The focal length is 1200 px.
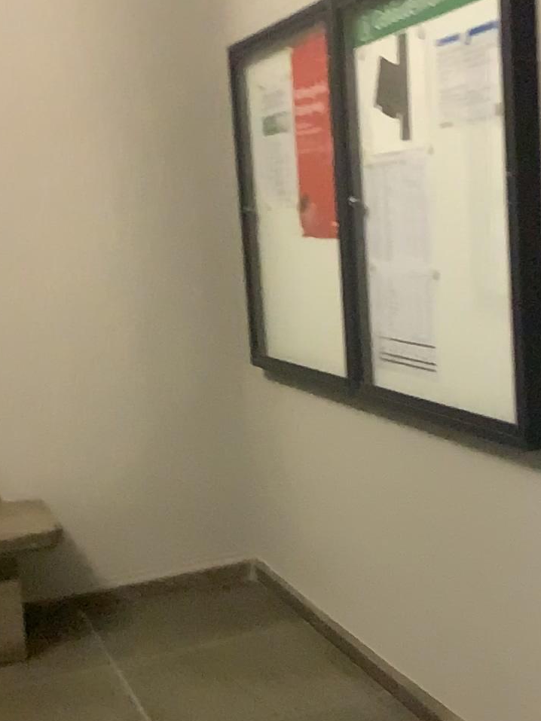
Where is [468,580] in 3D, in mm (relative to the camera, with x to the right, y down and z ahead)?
(504, 561, 3043)

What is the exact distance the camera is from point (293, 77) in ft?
12.4

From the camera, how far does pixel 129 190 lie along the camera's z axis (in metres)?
4.42

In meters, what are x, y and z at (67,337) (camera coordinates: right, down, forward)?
(-0.74, -0.08, 4.41)

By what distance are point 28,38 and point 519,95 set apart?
2.35 meters

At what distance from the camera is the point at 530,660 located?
2767mm

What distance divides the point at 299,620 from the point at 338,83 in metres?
1.89

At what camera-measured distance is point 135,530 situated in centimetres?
456

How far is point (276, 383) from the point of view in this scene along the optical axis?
4.29m

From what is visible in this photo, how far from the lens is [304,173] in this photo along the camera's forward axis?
3.69 metres

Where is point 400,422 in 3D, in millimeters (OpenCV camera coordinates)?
(364, 173, 3343)

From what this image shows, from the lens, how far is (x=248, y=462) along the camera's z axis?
15.3 ft

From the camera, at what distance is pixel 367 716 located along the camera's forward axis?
3.38 m

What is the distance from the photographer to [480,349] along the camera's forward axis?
9.39 feet
